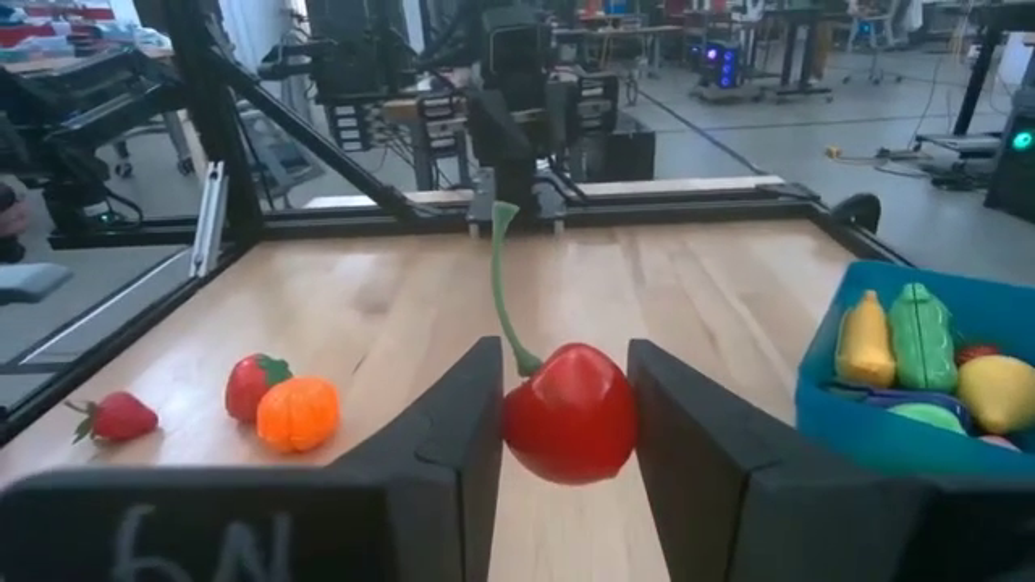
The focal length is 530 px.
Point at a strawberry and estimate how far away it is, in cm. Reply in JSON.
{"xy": [120, 419], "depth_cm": 36.1}
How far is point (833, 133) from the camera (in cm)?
416.3
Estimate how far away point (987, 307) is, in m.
0.356
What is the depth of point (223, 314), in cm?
53.9
